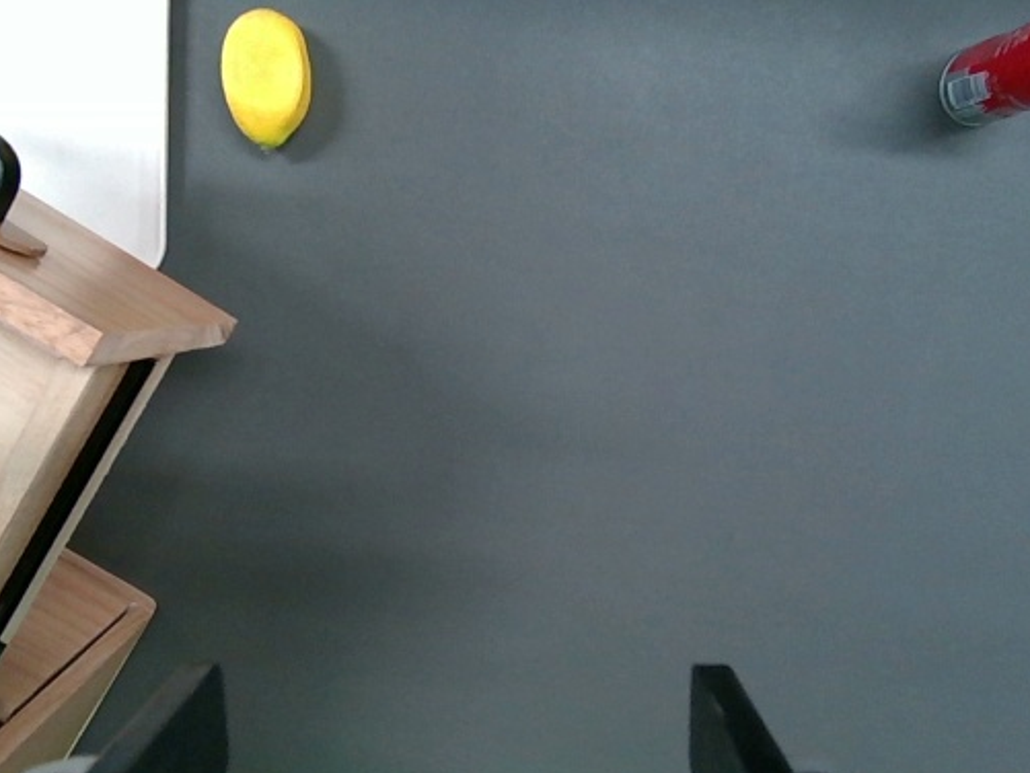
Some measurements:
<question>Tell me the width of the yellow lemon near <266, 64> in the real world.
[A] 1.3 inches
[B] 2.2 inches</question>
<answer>B</answer>
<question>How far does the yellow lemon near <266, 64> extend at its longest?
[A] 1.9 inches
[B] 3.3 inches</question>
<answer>B</answer>
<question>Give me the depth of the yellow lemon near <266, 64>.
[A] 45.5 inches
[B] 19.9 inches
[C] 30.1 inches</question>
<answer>B</answer>
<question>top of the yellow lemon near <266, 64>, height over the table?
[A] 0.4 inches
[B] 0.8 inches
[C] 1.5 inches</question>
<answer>C</answer>
